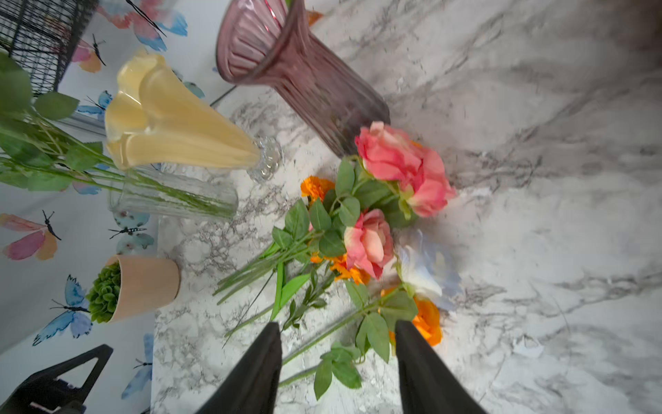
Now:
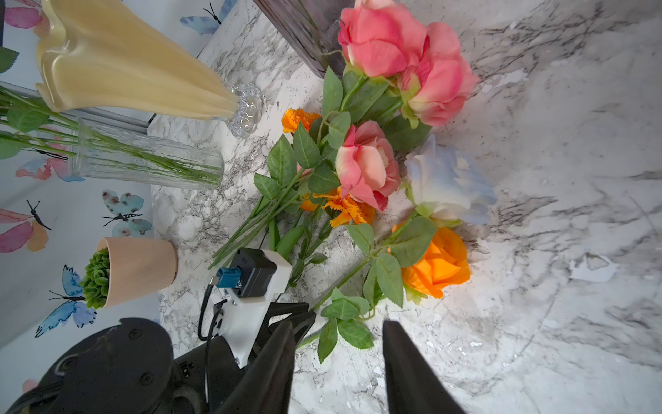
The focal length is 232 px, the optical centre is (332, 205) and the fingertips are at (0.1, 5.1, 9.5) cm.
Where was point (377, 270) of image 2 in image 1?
[368, 325]
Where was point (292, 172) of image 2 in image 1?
[305, 229]
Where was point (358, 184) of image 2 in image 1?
[361, 258]
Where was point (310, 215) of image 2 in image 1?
[315, 265]
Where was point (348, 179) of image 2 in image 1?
[353, 252]
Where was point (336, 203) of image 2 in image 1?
[341, 265]
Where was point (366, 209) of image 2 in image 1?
[365, 275]
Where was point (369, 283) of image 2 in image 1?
[361, 334]
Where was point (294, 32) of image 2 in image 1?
[319, 129]
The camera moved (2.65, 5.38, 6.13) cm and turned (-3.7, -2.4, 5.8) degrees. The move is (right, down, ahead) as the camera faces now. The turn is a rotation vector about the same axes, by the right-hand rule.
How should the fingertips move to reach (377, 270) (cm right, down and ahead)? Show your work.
Same point in image 1: (368, 325)
Lens distortion: small, but non-square pixels can throw off triangulation
Depth by eye ≈ 20.7 cm
Right of the camera ≈ 4.0 cm
Down from the camera ≈ 5.4 cm
From the fingertips = (right, down, depth) - fingertips = (4.0, 5.4, 20.7) - (0.1, 5.1, 9.5) = (3.9, 0.3, 11.2) cm
If I closed now, would that point be between the fingertips? no
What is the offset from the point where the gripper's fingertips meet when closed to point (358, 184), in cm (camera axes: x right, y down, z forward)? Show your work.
Same point in image 1: (361, 258)
Lens distortion: small, but non-square pixels can throw off triangulation
Depth by eye ≈ 20.5 cm
Right of the camera ≈ 2.3 cm
Down from the camera ≈ -1.7 cm
From the fingertips = (right, down, depth) - fingertips = (2.3, -1.7, 20.5) - (0.1, 5.1, 9.5) = (2.2, -6.8, 11.0) cm
If I closed now, would that point be between the fingertips? no
